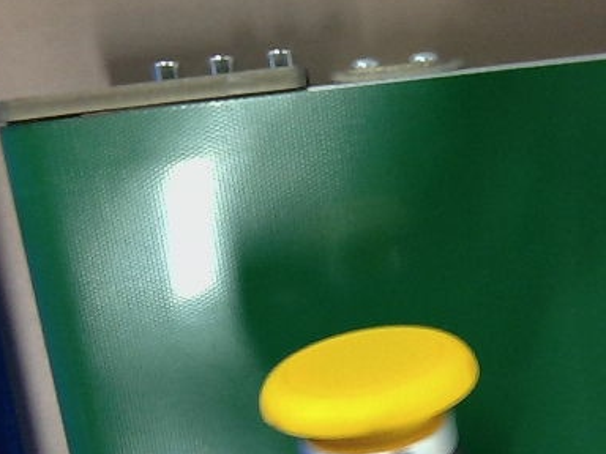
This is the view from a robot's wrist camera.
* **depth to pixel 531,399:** 19.3 cm
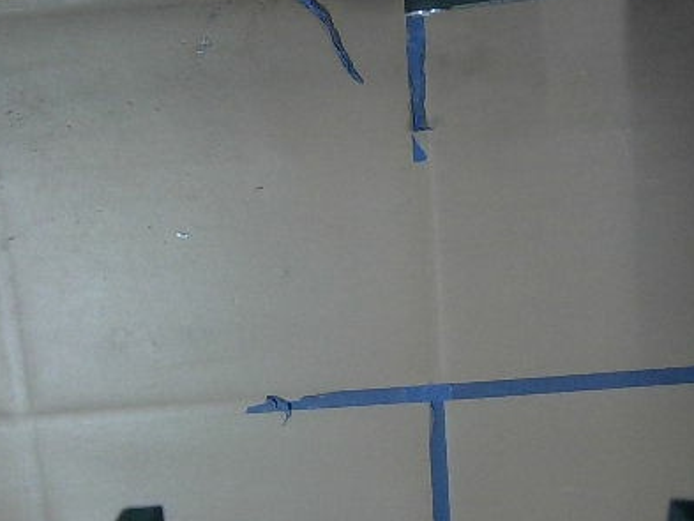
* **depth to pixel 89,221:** 47.5 cm
